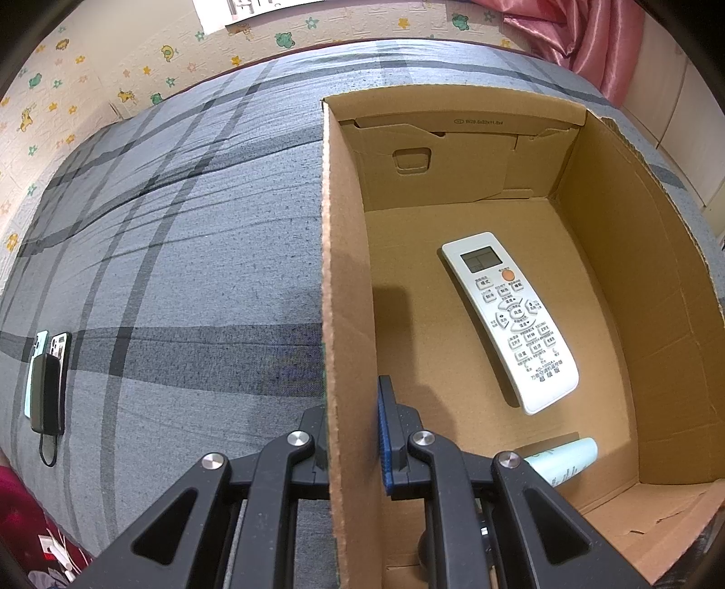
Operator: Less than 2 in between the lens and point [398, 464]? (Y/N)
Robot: N
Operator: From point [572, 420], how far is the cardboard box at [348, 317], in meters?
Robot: Around 0.178 m, point to point.
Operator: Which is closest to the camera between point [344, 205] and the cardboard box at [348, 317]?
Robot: The nearer one is the cardboard box at [348, 317].
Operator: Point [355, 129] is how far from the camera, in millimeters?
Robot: Roughly 164 mm.
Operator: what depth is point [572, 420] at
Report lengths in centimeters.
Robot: The camera is 14.2 cm from point [572, 420].
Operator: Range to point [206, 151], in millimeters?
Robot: The camera is 350 mm from point [206, 151].
